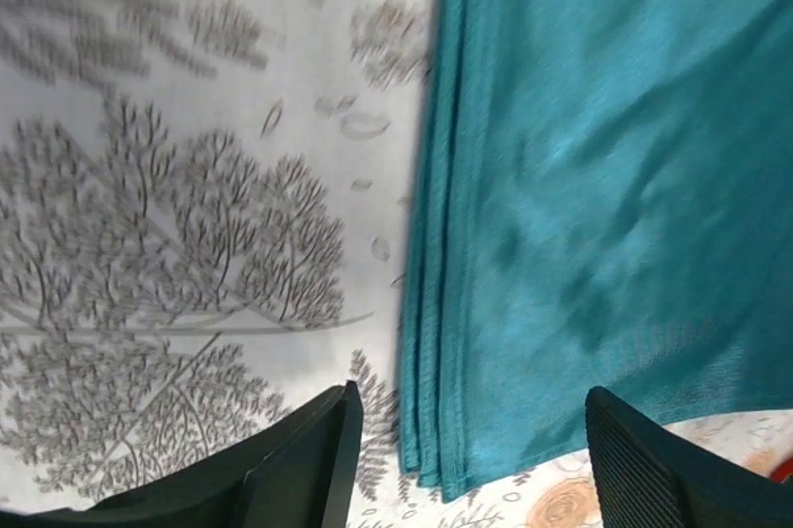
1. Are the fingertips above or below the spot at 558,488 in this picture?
above
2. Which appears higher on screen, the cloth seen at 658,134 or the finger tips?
the cloth seen at 658,134
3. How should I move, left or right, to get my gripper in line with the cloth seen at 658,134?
right
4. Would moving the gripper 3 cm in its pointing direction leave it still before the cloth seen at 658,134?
yes
